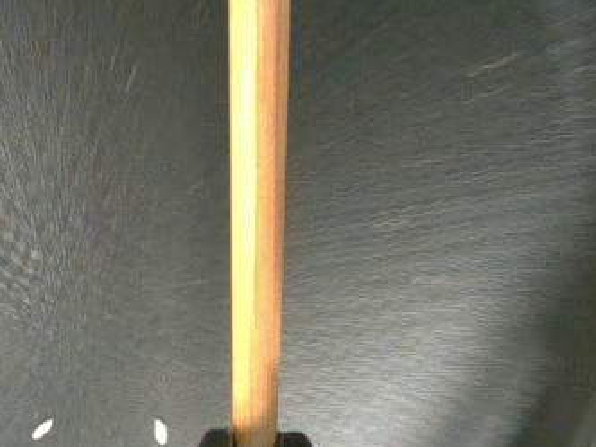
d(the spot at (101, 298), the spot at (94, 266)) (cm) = 1.0
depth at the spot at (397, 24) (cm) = 14.3
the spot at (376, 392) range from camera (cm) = 17.1
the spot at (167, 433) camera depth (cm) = 17.2
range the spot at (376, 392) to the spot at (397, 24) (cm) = 10.1
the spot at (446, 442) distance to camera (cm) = 17.7
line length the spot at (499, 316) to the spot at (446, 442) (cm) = 4.3
